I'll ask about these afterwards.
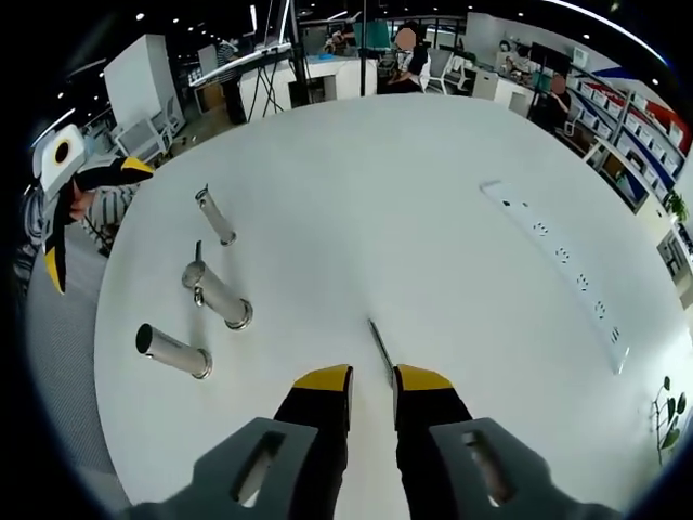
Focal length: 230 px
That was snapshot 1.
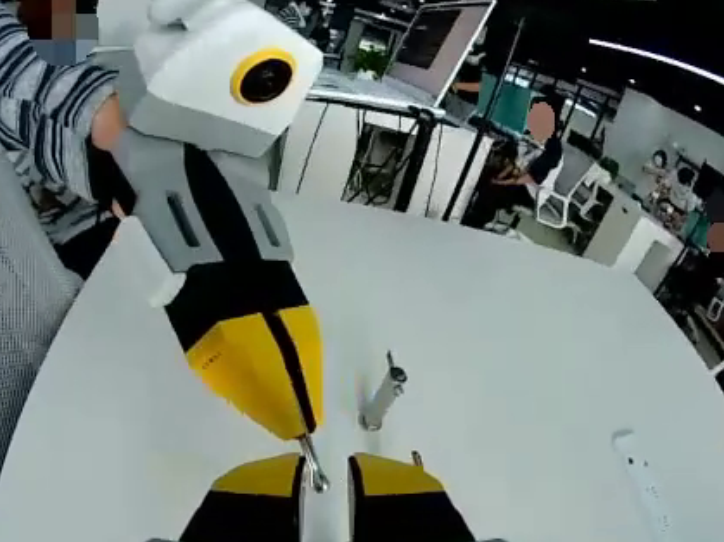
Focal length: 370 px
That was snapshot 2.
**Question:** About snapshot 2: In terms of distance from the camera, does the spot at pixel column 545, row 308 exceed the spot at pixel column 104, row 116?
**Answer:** yes

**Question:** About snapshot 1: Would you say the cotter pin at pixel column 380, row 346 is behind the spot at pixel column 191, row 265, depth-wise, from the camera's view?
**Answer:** yes

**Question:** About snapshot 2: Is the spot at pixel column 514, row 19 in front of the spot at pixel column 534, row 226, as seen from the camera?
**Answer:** yes

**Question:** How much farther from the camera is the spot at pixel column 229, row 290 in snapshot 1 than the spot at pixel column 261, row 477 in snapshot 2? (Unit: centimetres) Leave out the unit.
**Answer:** 4.9

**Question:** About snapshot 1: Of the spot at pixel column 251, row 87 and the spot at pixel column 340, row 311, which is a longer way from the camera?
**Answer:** spot at pixel column 251, row 87

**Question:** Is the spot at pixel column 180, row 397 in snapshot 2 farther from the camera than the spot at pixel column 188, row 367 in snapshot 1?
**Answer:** yes

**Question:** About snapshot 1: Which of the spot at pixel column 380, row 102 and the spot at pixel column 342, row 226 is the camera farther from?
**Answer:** spot at pixel column 380, row 102

